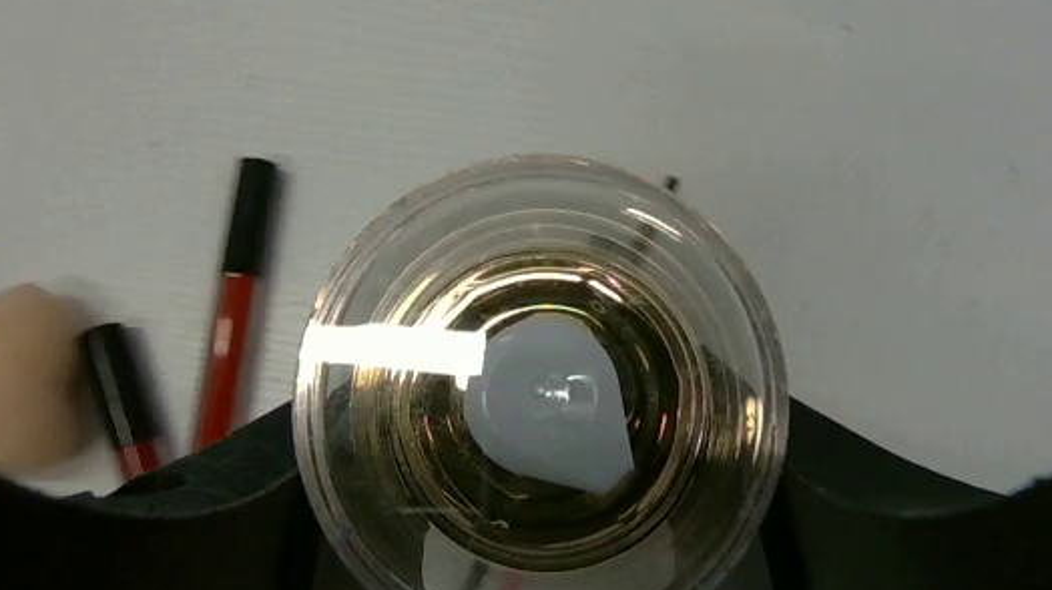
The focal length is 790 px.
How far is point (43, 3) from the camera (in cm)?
28.1
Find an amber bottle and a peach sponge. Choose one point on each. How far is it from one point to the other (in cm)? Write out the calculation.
Amber bottle: at (541, 404), depth ≈ 6.6 cm
Peach sponge: at (3, 374), depth ≈ 21.9 cm
Gap in the image plane ≈ 15.4 cm
Depth gap = 21.9 − 6.6 = 15.3 cm
Straight-line distance = √(gap in the image plane² + depth gap²) = √(15.4² + 15.3²) = 21.7 cm
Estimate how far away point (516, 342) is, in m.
0.066
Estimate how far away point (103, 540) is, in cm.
4.5
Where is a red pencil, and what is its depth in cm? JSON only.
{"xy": [233, 302], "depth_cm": 24.5}
